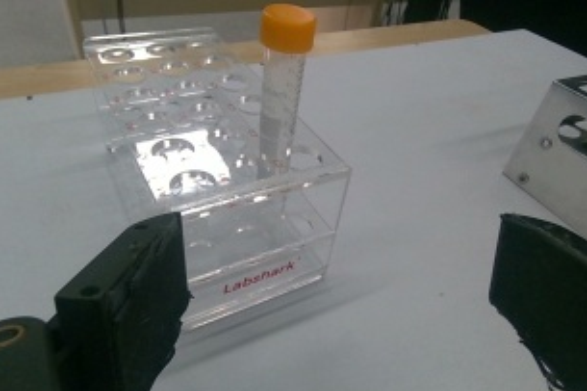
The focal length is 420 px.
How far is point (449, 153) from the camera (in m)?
0.32
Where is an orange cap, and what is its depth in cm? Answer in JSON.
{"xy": [289, 22], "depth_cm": 14.9}
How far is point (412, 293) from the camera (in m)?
0.22
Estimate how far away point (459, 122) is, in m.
0.36
